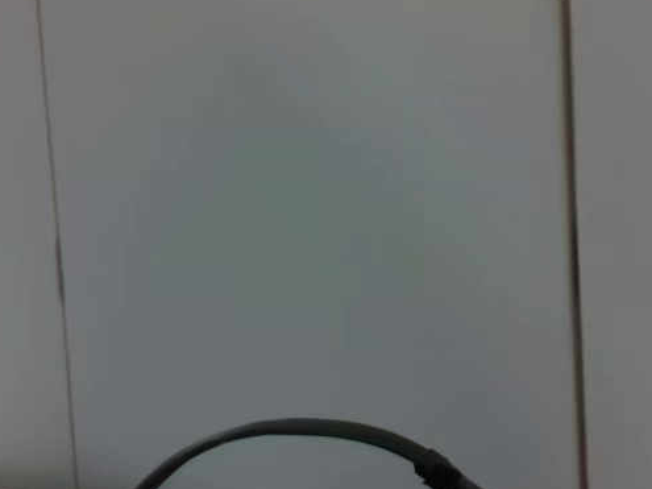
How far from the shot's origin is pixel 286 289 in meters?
0.503

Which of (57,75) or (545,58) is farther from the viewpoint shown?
(57,75)

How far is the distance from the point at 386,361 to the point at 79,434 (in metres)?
0.277

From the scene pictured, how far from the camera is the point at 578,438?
1.370 feet

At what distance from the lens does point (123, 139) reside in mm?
559

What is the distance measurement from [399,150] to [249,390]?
0.192 m

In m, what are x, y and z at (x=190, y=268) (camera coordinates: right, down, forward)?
(-0.092, 0.016, 0.542)

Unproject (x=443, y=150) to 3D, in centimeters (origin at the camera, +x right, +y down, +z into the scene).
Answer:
(6.4, -5.1, 43.7)

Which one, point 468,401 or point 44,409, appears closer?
point 468,401

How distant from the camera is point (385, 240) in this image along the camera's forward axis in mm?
463

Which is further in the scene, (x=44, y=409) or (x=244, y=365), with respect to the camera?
(x=44, y=409)

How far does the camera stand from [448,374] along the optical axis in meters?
0.452

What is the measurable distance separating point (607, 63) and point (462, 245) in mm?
118

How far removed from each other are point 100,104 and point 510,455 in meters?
0.359

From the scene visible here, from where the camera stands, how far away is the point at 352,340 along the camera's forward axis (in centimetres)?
48.3

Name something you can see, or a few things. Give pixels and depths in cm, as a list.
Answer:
- handle (294,427): 51.3 cm

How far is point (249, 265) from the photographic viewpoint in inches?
20.32

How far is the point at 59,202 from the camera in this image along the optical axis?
597mm
